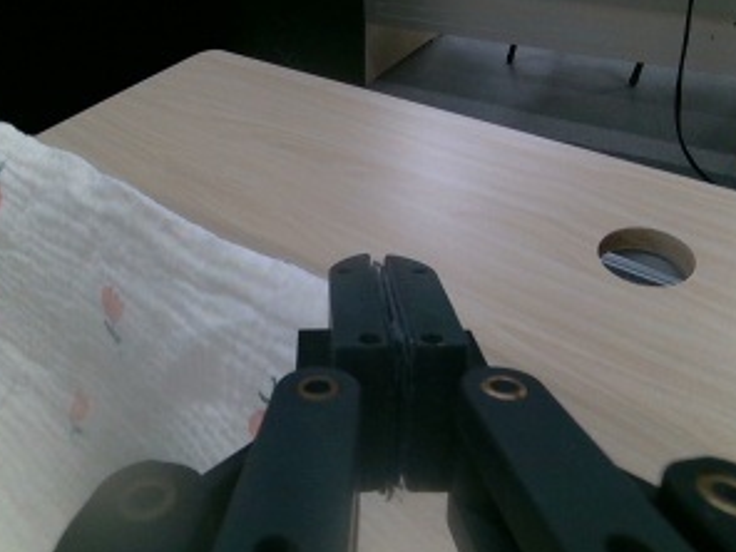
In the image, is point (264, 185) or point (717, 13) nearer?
point (264, 185)

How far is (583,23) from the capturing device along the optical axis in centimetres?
134.7

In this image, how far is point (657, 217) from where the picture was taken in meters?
0.34

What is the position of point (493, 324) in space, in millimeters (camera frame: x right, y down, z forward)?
(67, 26, 295)

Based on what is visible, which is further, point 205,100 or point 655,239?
point 205,100

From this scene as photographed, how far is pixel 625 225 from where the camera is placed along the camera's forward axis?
13.25 inches

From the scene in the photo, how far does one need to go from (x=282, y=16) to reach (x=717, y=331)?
112.0 cm

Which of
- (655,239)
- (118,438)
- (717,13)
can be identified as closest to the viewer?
(118,438)

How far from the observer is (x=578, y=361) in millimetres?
273

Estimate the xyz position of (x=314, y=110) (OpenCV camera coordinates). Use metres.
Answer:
(-0.050, -0.153, 0.496)

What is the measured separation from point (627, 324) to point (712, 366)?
40mm

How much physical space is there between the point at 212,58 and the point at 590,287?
1.695 ft

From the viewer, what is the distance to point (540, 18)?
1404 mm

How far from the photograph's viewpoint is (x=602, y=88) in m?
1.70

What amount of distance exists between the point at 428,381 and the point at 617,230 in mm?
295

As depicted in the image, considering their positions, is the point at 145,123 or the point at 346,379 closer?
the point at 346,379

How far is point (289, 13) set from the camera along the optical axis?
3.832 feet

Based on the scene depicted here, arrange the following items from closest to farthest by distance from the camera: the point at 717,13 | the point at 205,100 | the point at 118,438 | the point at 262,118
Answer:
the point at 118,438 < the point at 262,118 < the point at 205,100 < the point at 717,13

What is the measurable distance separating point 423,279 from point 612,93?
181.8 cm

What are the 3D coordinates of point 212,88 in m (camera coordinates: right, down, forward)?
(-0.167, -0.201, 0.564)

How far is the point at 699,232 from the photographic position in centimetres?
32.5

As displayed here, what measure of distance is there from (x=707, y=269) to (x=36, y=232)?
13.35 inches

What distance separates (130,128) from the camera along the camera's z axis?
524 mm
